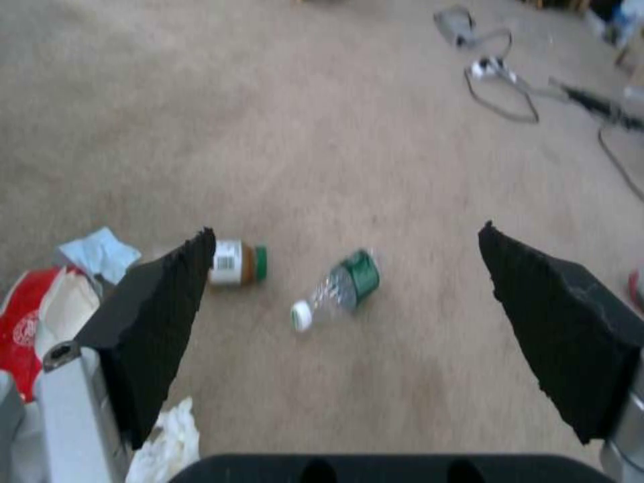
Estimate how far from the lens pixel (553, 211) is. about 86.8 cm
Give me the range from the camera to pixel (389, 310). about 56.7 cm
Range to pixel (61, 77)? about 78.8 cm
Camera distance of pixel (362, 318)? about 54.7 cm
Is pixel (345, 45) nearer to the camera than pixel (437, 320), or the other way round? pixel (437, 320)
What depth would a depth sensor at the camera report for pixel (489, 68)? about 138.2 cm
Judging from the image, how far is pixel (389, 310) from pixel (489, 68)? about 120.0 cm
